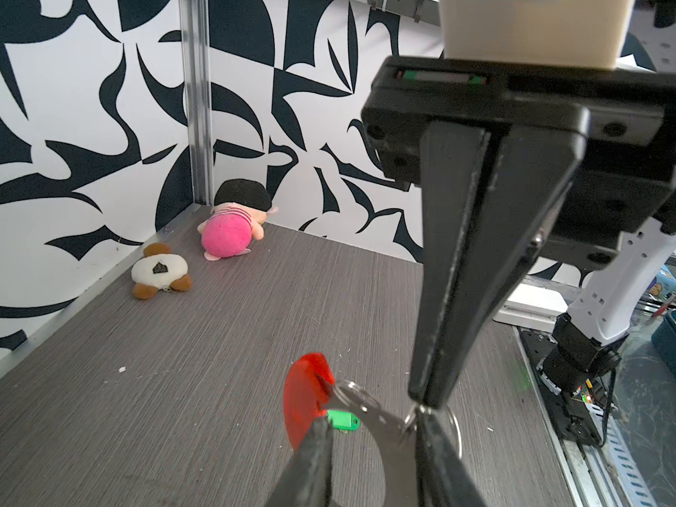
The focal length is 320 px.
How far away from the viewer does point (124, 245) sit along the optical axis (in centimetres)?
62.1

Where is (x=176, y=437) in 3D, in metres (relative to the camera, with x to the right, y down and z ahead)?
(-0.181, 0.195, 0.388)

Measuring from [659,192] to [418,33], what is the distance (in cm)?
61.1

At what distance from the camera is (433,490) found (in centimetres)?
6.8

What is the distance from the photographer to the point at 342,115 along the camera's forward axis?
0.677 metres

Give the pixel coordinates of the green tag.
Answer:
[343, 419]

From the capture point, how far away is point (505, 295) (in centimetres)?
10.8

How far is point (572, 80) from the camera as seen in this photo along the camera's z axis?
8.7cm

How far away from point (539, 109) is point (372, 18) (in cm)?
61.4

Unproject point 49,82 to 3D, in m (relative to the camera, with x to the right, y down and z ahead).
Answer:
(-0.351, -0.197, 0.434)

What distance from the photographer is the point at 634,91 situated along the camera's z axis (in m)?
0.081

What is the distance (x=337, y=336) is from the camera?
21.14 inches

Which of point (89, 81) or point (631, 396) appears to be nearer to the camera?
point (89, 81)

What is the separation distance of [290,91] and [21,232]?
0.473 metres

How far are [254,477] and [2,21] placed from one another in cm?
52.3

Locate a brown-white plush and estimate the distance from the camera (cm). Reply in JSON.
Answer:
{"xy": [159, 271], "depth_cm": 54.2}

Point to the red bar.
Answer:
[302,405]

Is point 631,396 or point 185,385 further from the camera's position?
point 631,396

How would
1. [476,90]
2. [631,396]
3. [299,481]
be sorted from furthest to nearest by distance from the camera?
[631,396], [476,90], [299,481]

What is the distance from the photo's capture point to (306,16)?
600 millimetres
